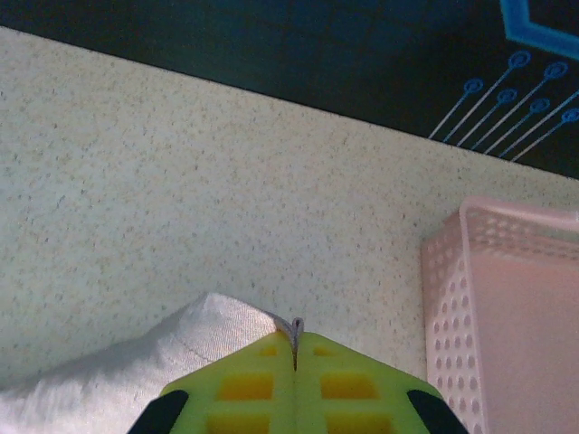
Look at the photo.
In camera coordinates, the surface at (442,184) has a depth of 0.401 meters.
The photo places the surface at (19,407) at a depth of 0.242 meters.
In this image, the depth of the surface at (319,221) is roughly 0.356 meters.
